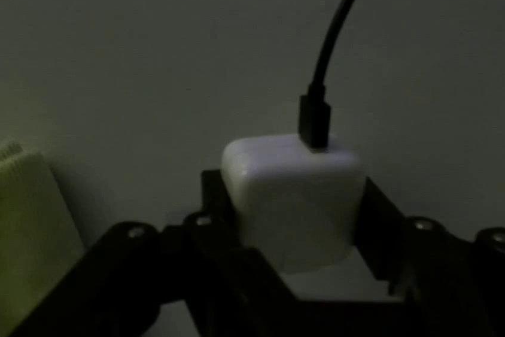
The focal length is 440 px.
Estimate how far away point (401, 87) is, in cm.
17.3
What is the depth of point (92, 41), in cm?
22.1
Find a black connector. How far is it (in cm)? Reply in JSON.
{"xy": [315, 109], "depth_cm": 14.1}
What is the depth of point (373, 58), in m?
0.174
